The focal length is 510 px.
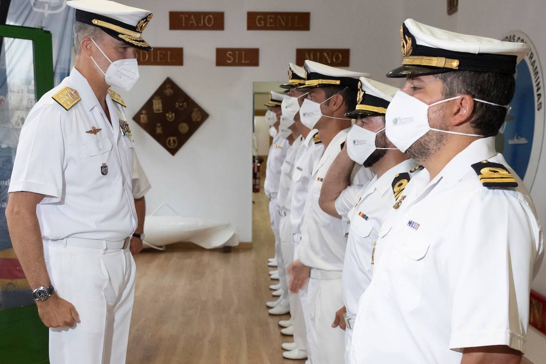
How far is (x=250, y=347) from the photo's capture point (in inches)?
140

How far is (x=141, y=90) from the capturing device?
615 cm

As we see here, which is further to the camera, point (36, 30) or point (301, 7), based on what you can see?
point (301, 7)

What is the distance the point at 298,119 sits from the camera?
4.15m

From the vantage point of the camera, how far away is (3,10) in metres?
3.87

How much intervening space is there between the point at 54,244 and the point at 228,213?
15.2 feet

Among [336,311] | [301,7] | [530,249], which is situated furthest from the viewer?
[301,7]

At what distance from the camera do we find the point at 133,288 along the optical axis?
6.76ft

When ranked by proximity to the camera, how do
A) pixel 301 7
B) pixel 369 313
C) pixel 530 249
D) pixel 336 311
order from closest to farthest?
pixel 530 249 → pixel 369 313 → pixel 336 311 → pixel 301 7

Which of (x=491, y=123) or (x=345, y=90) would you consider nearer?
(x=491, y=123)

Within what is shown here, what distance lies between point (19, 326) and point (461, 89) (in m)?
2.80

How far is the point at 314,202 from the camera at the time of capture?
2491mm

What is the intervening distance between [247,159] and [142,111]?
141 centimetres

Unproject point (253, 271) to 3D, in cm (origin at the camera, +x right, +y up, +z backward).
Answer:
(-21, -96, -546)

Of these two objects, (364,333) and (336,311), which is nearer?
(364,333)

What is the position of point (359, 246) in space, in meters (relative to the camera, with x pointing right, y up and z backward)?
(0.31, -0.23, -1.80)

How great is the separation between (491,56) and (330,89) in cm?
159

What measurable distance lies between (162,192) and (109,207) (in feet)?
14.8

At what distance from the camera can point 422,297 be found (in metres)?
1.09

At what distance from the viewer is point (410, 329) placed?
1107mm

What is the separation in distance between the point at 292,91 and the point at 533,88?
1.99m

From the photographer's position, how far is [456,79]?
1162 mm

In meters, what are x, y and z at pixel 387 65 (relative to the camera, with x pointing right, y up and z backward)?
(1.39, 1.42, -6.17)
